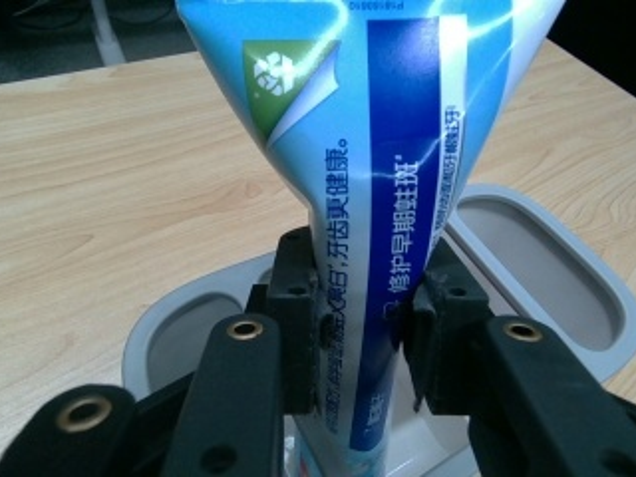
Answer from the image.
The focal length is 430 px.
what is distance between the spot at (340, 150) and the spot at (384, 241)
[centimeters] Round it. 2 centimeters
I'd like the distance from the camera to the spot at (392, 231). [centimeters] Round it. 7 centimeters
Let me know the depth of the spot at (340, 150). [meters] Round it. 0.06 meters
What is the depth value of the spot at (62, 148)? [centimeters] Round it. 30 centimeters
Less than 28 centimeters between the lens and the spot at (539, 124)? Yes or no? no
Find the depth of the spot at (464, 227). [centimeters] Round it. 15 centimeters
